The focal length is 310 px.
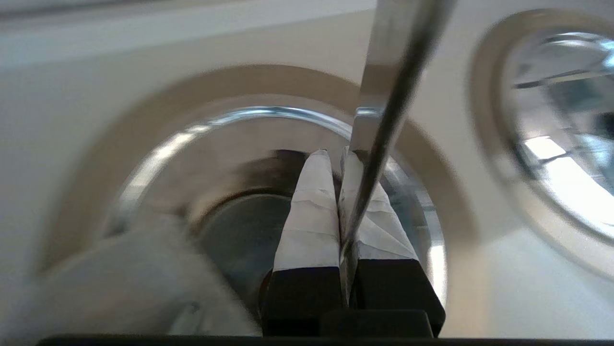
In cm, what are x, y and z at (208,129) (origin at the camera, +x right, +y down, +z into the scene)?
(-8.1, -3.9, 25.6)

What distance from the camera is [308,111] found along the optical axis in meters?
0.272

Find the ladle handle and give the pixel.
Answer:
[398,72]

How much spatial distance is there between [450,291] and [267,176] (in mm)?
167

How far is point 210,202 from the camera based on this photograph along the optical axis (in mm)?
244

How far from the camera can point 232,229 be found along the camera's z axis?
23.8 centimetres

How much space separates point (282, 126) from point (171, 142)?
0.091m

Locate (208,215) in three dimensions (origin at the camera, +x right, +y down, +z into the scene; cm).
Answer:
(-7.7, 2.9, 24.0)

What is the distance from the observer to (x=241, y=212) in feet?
0.800

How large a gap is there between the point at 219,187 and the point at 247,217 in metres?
0.033

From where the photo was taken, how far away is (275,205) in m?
0.249

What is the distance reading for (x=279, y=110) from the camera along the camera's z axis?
26.8 centimetres

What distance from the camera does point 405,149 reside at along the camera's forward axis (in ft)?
0.911

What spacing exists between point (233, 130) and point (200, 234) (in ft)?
0.288

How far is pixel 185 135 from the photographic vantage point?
0.818 feet
